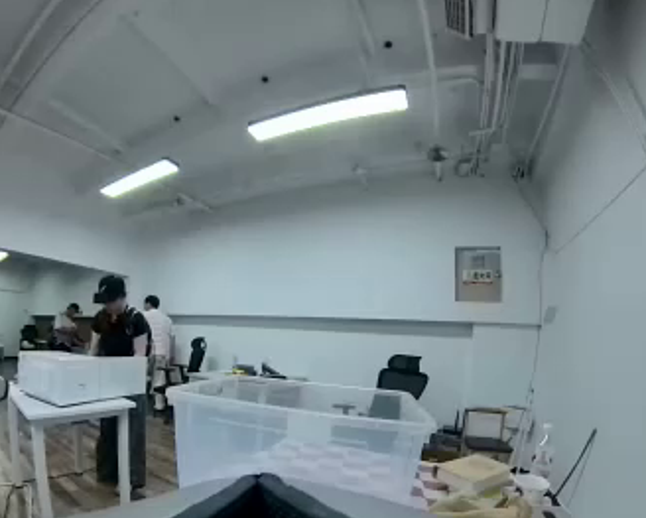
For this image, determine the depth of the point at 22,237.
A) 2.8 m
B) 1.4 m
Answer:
A
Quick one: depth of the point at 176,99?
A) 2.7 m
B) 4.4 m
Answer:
A
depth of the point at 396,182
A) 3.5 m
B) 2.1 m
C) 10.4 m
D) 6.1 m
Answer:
A
